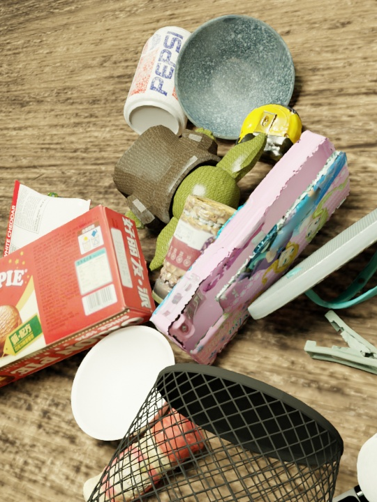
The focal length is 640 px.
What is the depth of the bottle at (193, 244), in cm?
61.2
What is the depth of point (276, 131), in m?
0.678
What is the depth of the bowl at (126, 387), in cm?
59.7
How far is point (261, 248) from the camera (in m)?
0.557
